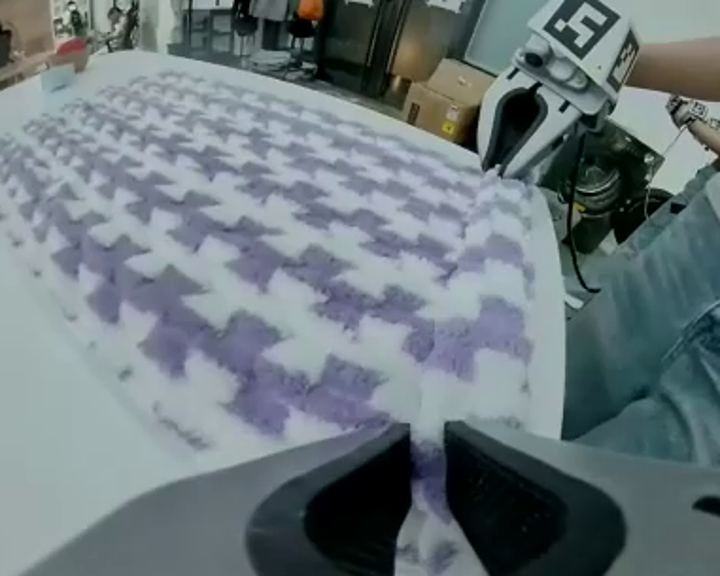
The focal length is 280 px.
If I'm looking through this camera, how far away is the spot at 575,74 in inches? Number only.
Answer: 6.4
Which is at less depth: the spot at 454,65 or the spot at 497,512?
Answer: spot at 497,512
depth of the spot at 426,44
Report lengths in inches. Number only.
Answer: 149.4
Let me know the depth of the spot at 539,454. Report lengths in inches. Number only.
Answer: 2.5
Which one is less deep in the scene, the spot at 454,46 or the spot at 203,170?
Answer: spot at 203,170
What's the straight distance from the spot at 539,454 over to the spot at 454,65 in inches? Number only.
Answer: 193.2
